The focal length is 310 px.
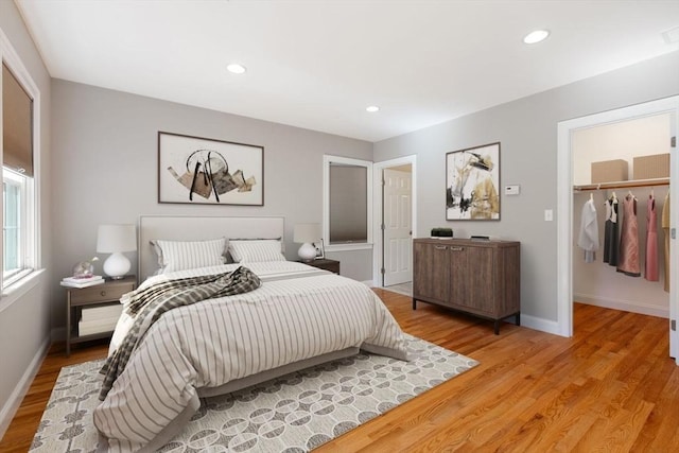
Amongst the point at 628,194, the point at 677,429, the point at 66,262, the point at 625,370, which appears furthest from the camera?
the point at 628,194

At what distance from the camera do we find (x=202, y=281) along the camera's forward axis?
241 centimetres

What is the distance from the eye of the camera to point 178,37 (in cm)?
230

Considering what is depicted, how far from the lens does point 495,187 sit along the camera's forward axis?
365 centimetres

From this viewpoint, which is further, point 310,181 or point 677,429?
point 310,181

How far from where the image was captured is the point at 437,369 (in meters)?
2.39

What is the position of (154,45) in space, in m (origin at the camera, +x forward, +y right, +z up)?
(2.40, -1.41, 1.39)

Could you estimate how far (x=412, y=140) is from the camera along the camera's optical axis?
4.68m

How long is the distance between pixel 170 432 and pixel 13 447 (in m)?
0.76

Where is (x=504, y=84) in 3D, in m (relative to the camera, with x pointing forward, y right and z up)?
(3.05, 1.60, 1.38)

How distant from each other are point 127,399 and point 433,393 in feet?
5.82

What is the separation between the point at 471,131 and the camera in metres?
3.89

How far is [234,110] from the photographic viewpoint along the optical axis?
3.84 metres

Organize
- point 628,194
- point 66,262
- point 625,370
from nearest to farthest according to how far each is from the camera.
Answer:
1. point 625,370
2. point 66,262
3. point 628,194

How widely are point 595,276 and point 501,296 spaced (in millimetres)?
1964

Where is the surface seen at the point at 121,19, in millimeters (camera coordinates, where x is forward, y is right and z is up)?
(2107, -1460, 1386)

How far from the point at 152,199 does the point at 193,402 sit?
8.28 feet

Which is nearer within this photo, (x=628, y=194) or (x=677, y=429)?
(x=677, y=429)

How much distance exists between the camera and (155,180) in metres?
3.47

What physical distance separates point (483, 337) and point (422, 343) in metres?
0.66

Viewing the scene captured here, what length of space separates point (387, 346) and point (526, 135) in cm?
265

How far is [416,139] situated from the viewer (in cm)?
461

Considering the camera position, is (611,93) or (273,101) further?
(273,101)
